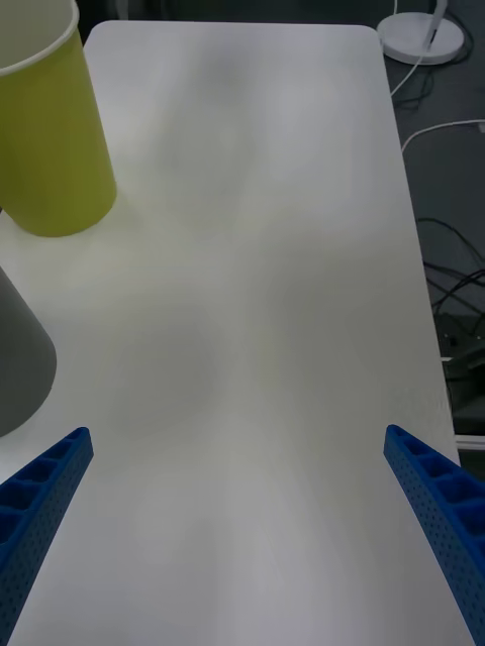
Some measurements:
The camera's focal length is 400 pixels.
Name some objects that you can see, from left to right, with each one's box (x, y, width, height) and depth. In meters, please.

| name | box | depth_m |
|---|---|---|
| yellow-green paper cup | [0, 0, 116, 236] | 0.476 |
| gray cup | [0, 268, 57, 168] | 0.393 |
| white lamp base | [377, 12, 87, 54] | 2.089 |
| black cable | [423, 261, 43, 18] | 1.434 |

